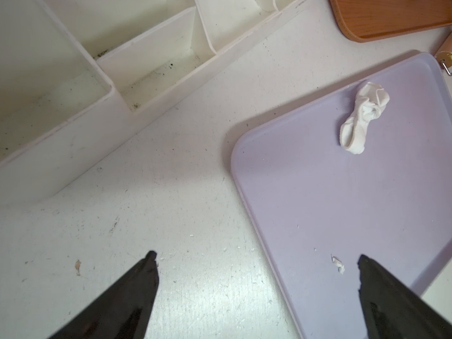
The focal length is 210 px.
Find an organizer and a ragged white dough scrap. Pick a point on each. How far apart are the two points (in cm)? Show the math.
Organizer: at (38, 34), depth ≈ 12.1 cm
Ragged white dough scrap: at (372, 96), depth ≈ 26.7 cm
Difference in the image plane ≈ 27.3 cm
Depth difference = 26.7 - 12.1 = 14.6 cm
Distance = √(difference in the image plane² + depth difference²) = √(27.3² + 14.6²) = 31.0 cm
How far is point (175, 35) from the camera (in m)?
0.16
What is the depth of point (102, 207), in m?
0.17
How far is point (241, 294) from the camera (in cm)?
20.3
